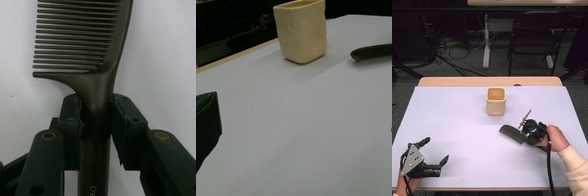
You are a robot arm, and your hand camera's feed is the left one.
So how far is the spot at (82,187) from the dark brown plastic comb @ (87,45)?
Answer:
A string stretched from the spot at (82,187) to the dark brown plastic comb @ (87,45) would measure 2.9 inches.
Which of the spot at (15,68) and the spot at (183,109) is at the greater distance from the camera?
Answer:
Between the spot at (183,109) and the spot at (15,68), the one that lies farther from the camera is the spot at (183,109).
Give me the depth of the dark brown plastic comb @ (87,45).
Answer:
The camera depth at the dark brown plastic comb @ (87,45) is 3.5 inches.
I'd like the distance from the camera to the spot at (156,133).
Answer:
The spot at (156,133) has a depth from the camera of 2.9 inches.
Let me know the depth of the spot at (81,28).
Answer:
The distance from the camera to the spot at (81,28) is 3.5 inches.
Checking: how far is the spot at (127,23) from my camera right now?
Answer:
The spot at (127,23) sits 3.6 inches from the camera.
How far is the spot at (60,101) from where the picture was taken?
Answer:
The distance from the camera to the spot at (60,101) is 4.3 inches.
